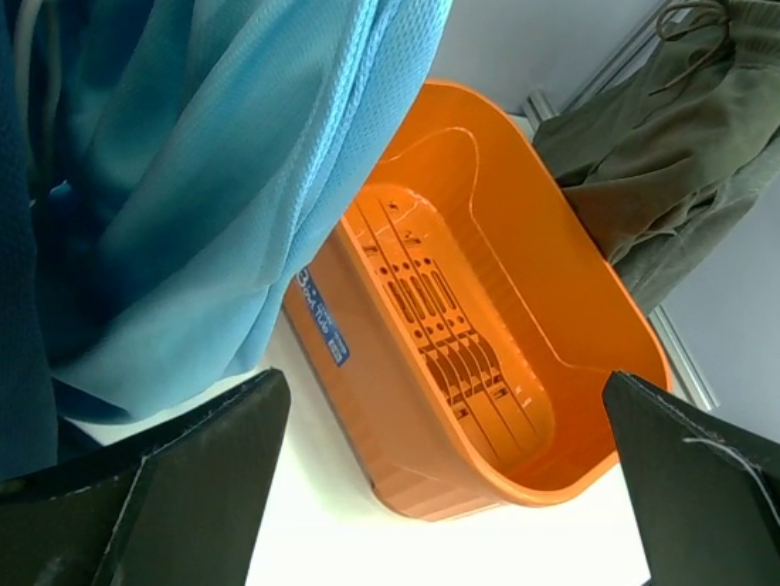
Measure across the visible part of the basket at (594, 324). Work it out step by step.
Real size ≈ 29.7 cm
Edges: (330, 404), (585, 233)
Size in pixels = √((585 - 330)² + (404 - 233)²) = 307 px
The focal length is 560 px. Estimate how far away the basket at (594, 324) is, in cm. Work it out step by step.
Depth = focal length · real size / size in pixels = 560 · 29.7 / 307 = 54.2 cm
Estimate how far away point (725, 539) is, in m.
0.09
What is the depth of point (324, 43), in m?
0.16
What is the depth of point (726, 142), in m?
0.45
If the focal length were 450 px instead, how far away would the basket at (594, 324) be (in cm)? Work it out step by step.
Depth = focal length · real size / size in pixels = 450 · 29.7 / 307 = 43.5 cm
